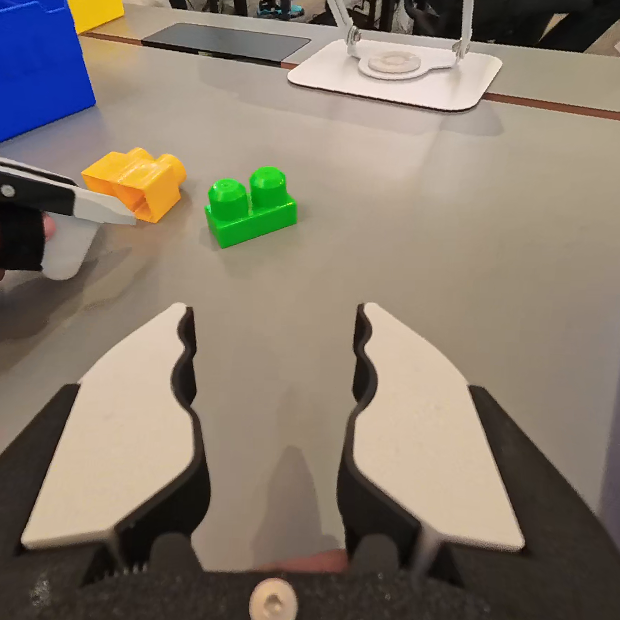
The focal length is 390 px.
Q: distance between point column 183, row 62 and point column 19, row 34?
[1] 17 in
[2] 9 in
2

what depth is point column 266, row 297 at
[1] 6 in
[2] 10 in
2

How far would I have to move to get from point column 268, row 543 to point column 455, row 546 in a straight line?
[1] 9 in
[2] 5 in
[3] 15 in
2

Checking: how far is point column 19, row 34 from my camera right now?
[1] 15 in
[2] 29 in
1

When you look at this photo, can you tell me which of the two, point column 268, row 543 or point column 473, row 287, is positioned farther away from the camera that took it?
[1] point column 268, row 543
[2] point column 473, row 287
2

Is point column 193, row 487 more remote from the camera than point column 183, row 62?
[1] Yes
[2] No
2

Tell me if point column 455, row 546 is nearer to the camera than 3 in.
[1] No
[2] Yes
2

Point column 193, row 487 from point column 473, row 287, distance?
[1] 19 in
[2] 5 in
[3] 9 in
3

